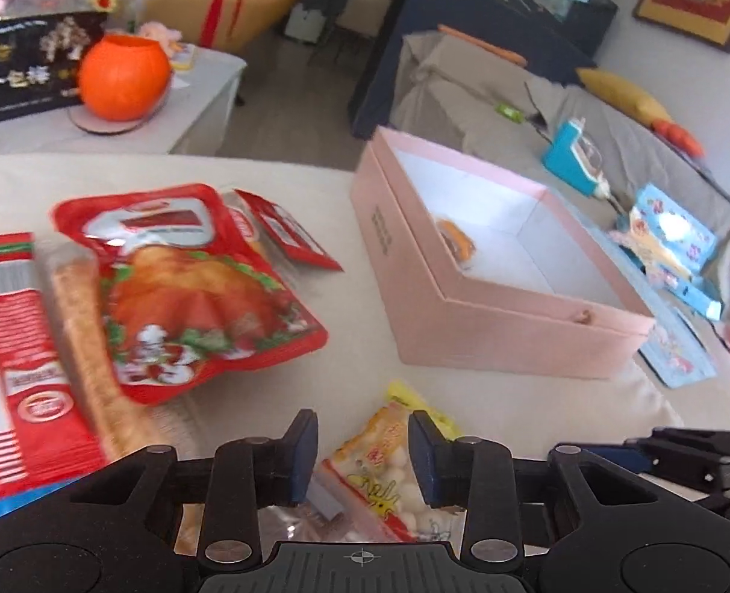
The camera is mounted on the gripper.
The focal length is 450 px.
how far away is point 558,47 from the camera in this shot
The camera is 5.7 feet from point 558,47.

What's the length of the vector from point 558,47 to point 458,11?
approx 1.7 feet

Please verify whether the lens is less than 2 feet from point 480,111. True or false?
False

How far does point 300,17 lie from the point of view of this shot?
Point 300,17 sits about 11.7 feet away.

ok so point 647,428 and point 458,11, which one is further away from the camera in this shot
Point 458,11 sits farther back.

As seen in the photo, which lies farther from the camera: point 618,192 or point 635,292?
Point 618,192 is deeper.

